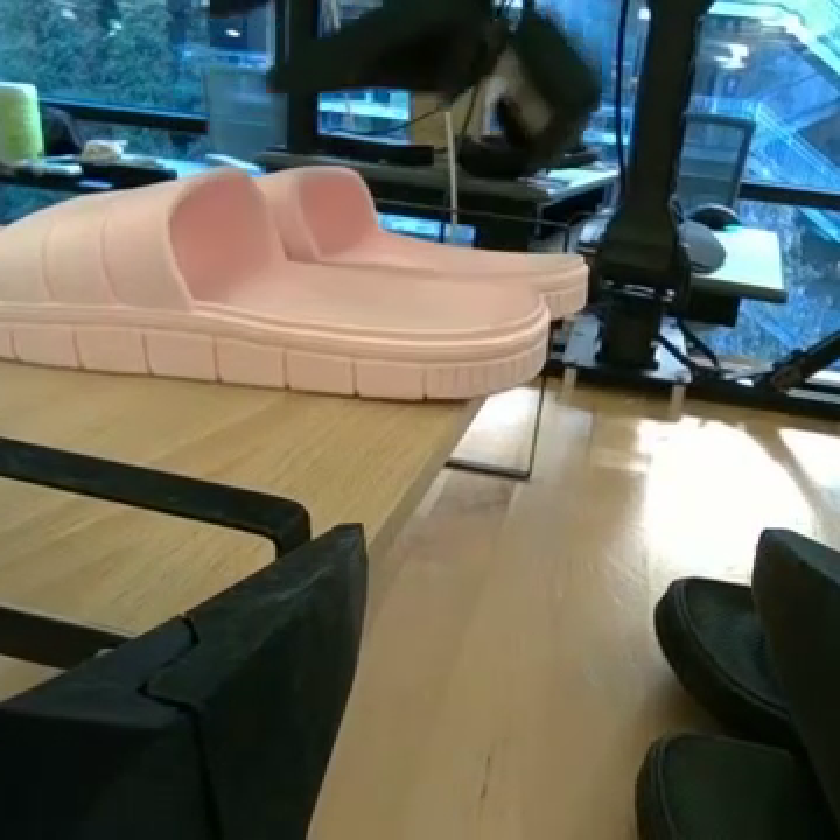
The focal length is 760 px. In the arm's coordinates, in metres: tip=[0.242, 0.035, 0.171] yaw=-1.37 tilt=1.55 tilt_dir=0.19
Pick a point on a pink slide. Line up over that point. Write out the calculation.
Pink slide: pixel (141, 281)
Where the gripper would land: below the picture
Gap right in the picture ≈ -0.133 m
Gap up in the picture ≈ 0.167 m
Picture right, in the arm's axes = (cos(yaw), sin(yaw)) = (cos(-1.37), sin(-1.37)) = (0.199, -0.980)
Picture up, in the arm's axes = (-sin(yaw), cos(yaw)) = (0.980, 0.199)
Move = gap right * picture right + gap up * picture up = -0.133 * (0.199, -0.980) + 0.167 * (0.980, 0.199) = (0.137, 0.164) m
Goal = tip + move = (0.242, 0.035) + (0.137, 0.164) = (0.379, 0.199) m
Length of the move = sqrt(0.137^2 + 0.164^2) = 0.214 m
Lined up before the move (within 0.02 m)? 0.214 >= 0.02, so no
